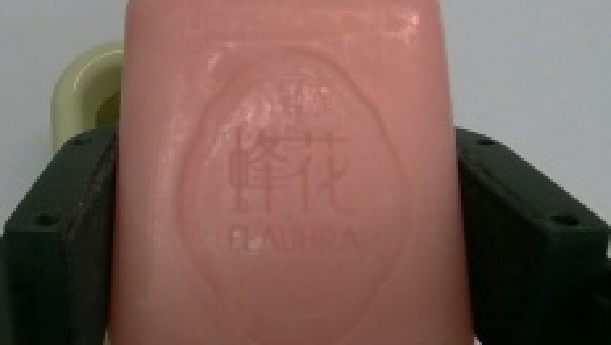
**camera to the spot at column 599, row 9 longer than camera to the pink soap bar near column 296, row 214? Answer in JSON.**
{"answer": true}

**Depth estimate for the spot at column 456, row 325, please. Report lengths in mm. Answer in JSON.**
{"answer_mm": 84}

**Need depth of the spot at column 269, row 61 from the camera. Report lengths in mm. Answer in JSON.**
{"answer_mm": 83}

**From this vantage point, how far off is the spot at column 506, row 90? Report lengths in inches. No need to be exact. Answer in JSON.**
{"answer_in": 8}

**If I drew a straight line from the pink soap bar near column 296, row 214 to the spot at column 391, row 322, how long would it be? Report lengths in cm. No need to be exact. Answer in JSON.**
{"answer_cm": 2}

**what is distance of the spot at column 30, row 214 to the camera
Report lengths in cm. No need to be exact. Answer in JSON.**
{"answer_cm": 7}

